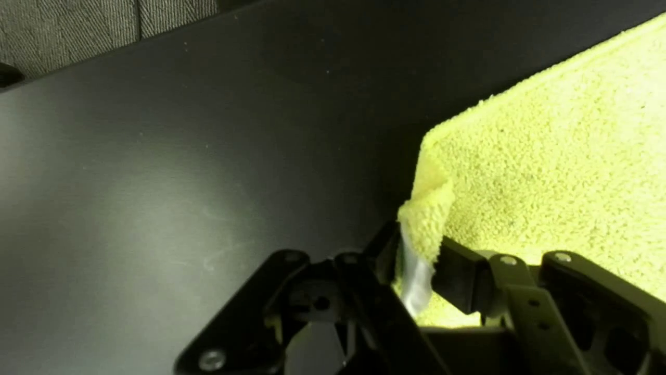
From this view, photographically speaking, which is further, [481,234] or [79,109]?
[79,109]

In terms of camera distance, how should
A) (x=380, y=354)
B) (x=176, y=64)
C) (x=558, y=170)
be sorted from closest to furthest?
(x=380, y=354), (x=558, y=170), (x=176, y=64)

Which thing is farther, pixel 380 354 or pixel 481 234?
pixel 481 234

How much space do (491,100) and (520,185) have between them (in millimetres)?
38

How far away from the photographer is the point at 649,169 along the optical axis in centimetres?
15.8

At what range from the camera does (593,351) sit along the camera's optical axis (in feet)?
0.339

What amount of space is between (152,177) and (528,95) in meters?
0.181

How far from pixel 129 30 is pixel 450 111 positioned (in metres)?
1.015

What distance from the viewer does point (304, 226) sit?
0.191m

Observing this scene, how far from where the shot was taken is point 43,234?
210mm

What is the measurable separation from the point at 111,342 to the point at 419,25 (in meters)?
0.234

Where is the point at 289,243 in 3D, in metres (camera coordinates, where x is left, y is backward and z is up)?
(0.023, -0.193, -0.027)

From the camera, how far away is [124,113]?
0.627 feet

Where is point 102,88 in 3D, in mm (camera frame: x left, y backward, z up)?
(115, -190, 50)

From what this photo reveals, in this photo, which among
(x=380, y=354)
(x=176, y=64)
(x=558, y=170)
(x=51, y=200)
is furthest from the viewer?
(x=51, y=200)

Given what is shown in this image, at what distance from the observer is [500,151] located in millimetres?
163

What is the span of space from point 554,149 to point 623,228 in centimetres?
4.5

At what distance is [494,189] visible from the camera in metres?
0.165

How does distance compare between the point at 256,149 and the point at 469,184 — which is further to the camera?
the point at 256,149

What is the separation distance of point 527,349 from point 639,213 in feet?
0.402

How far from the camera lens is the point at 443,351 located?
88mm

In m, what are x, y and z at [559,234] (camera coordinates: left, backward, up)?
(-0.097, -0.165, -0.020)

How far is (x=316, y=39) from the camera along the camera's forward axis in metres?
0.173
